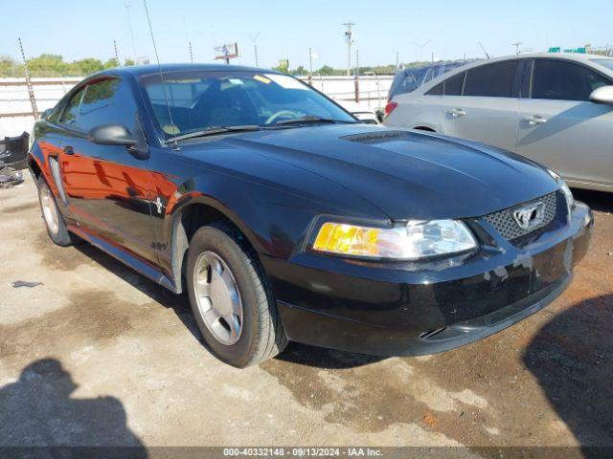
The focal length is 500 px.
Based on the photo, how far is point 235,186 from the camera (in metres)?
2.28

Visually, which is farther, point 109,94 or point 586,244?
point 109,94

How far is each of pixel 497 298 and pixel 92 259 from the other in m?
3.52

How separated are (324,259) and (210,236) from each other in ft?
2.33

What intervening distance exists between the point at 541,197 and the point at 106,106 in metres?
2.78

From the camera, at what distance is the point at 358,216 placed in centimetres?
194

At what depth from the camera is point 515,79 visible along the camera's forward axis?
5328mm

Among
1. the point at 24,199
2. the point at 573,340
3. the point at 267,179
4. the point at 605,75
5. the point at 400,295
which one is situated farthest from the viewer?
the point at 24,199

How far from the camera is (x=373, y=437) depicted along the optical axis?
2.07m

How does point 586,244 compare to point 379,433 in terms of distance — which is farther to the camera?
point 586,244

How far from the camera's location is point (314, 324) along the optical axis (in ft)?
6.81

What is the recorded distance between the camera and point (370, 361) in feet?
8.59

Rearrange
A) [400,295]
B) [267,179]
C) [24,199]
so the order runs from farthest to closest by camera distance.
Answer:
[24,199] > [267,179] > [400,295]

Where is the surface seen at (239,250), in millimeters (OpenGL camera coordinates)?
(-302, -93, -2285)

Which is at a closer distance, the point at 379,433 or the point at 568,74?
the point at 379,433

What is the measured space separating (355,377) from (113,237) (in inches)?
76.1

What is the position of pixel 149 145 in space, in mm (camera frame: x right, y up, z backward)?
(-876, 469, -2816)

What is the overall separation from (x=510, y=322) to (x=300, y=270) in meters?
0.91

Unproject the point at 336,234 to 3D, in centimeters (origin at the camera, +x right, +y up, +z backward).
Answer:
(12, -2, -196)

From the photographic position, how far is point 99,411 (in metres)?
2.29

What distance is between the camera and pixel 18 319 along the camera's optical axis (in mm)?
3254

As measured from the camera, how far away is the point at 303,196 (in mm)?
2064

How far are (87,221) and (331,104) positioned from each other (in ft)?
6.57
